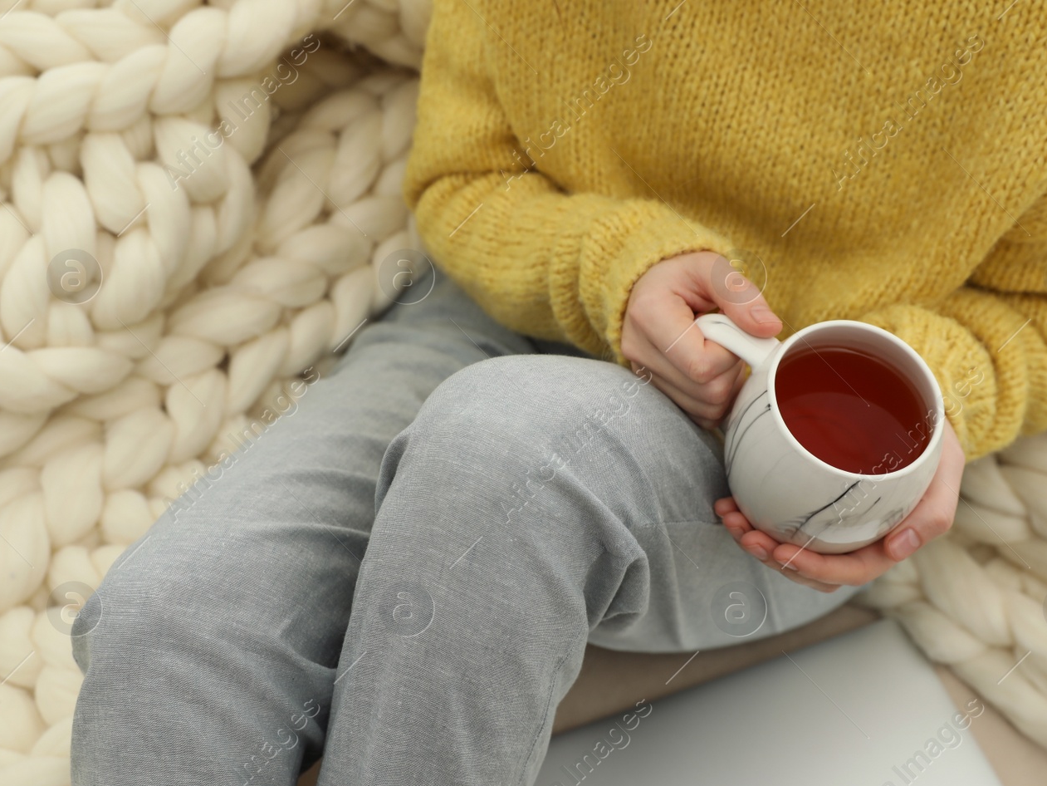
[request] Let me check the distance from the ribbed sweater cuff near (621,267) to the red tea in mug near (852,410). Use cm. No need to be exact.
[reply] They're about 14 cm apart.
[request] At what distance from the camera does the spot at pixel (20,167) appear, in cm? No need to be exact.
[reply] I'd estimate 76 cm.
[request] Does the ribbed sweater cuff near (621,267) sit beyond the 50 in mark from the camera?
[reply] No
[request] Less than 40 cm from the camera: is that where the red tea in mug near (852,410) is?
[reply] No
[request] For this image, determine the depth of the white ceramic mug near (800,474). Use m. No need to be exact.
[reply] 0.55 m from the camera.
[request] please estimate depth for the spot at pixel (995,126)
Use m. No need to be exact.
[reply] 0.64 m from the camera.
